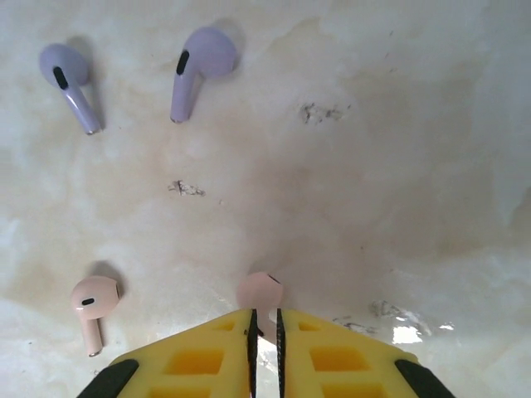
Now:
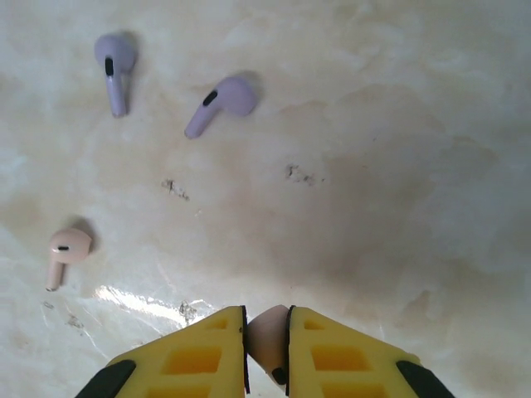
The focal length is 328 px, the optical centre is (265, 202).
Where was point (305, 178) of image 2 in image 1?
[328, 114]
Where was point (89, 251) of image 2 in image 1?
[119, 295]
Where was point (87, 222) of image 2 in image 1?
[106, 265]
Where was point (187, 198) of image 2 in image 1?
[203, 193]
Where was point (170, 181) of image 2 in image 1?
[176, 181]
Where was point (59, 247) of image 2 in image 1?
[83, 302]
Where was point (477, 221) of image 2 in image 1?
out of view
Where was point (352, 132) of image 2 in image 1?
[362, 36]
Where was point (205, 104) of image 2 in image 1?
[180, 72]
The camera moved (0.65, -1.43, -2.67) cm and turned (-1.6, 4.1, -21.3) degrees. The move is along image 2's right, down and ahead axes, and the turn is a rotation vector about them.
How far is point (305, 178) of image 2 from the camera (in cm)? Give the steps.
Match in image 1: (328, 114)
Lens distortion: small
Without the rotation = (328, 114) rotated by (1.6, -4.1, 21.3) degrees = (334, 130)
Disparity in y = 130 - 178 = -48 px
Pixels from centre = 130 - 202 = -72 px
Depth = (focal length * move down - pixels from centre * move ahead) / disparity = (328 * (-1.43) - (-72) * (-2.67)) / (-48) = (-469.04 - 192.24) / (-48) = -661.28 / (-48) = 13.8 cm
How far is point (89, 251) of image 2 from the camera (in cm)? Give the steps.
Match in image 1: (119, 295)
Lens distortion: small
Without the rotation = (119, 295) rotated by (1.6, -4.1, 21.3) degrees = (68, 223)
Disparity in y = 223 - 251 = -28 px
Pixels from centre = 223 - 202 = 21 px
Depth = (focal length * move down - pixels from centre * move ahead) / disparity = (328 * (-1.43) - 21 * (-2.67)) / (-28) = (-469.04 - (-56.07)) / (-28) = -412.97 / (-28) = 14.7 cm
